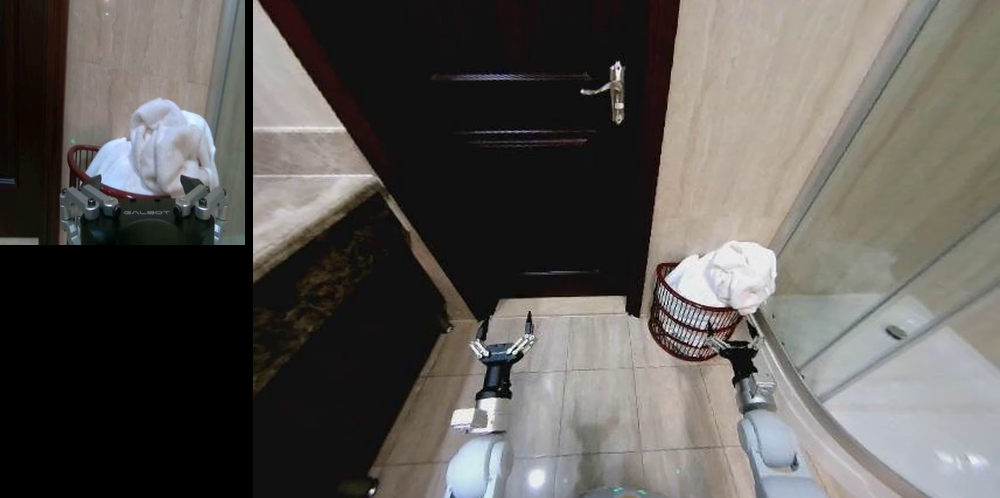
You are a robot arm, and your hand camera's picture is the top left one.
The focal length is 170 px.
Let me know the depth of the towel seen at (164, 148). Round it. 34 cm.
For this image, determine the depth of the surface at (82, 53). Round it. 53 cm.
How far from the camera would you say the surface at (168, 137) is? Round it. 34 cm.
